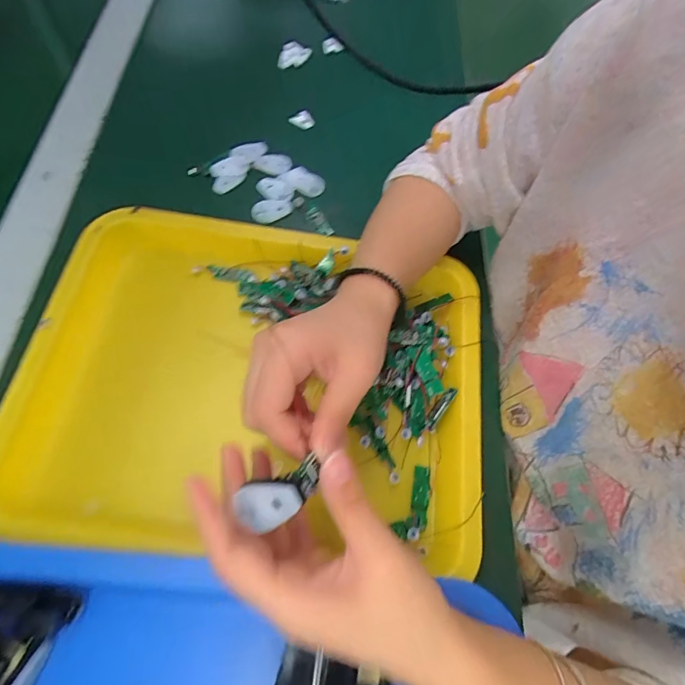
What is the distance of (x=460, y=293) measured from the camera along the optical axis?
0.363 meters

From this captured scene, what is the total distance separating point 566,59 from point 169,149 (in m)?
0.776

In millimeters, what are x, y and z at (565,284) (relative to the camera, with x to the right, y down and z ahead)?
(138, -36, 268)

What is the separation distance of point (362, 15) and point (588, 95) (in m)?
0.468

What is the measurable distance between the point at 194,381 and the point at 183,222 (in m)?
0.141

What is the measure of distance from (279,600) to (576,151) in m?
0.279

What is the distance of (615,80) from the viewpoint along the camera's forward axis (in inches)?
8.55

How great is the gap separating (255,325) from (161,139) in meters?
0.623

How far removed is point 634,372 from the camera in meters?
0.235

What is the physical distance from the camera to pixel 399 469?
31.8 cm

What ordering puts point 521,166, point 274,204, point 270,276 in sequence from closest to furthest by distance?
point 521,166, point 270,276, point 274,204

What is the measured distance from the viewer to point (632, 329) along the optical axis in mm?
234

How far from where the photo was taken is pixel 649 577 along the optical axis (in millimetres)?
232

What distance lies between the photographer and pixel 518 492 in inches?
13.41

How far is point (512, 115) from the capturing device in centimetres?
28.0

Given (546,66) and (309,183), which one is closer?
(546,66)

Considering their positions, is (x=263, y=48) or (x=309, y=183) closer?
(x=309, y=183)

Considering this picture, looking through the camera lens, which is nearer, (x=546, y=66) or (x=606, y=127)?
(x=606, y=127)

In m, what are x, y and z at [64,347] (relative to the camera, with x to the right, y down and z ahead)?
(-0.209, 0.004, 0.316)

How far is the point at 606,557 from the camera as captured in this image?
261 mm

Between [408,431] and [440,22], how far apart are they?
0.697 metres

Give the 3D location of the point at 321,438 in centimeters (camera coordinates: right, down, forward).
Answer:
(-1.1, 4.9, 21.4)

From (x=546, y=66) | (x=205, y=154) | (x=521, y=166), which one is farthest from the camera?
(x=205, y=154)
